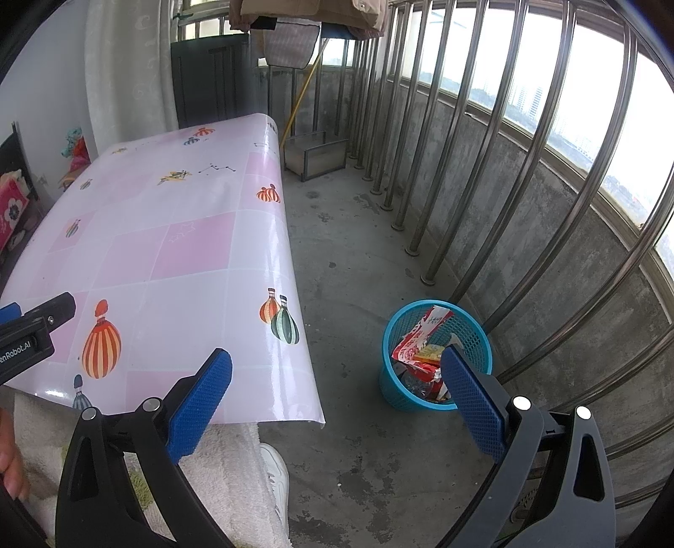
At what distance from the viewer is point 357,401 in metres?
0.592

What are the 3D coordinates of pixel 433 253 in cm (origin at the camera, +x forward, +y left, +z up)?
(93.6, -37.4, 8.7)

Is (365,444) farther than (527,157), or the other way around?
(365,444)

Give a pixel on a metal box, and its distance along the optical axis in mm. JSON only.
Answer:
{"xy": [314, 154], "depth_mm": 1246}

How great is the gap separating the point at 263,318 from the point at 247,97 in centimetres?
107.4

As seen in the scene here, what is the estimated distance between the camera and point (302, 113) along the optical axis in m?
1.494

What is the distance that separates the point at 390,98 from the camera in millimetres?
949

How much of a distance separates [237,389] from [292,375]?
0.143ft

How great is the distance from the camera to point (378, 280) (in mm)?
870

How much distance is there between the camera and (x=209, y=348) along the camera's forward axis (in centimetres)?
18.3

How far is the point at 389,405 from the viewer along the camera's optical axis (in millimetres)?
588

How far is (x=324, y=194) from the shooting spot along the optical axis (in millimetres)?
1210

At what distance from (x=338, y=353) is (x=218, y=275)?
1.665 feet

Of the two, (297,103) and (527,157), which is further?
(297,103)

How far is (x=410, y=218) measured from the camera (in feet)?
3.402

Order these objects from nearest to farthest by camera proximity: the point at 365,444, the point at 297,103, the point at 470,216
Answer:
the point at 365,444 < the point at 470,216 < the point at 297,103

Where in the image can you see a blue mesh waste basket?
[442,334]

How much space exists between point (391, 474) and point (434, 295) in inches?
23.32

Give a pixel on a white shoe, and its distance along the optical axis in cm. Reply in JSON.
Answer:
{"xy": [274, 472], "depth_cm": 40.5}

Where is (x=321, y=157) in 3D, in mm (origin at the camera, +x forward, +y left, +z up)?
(1284, 75, 636)
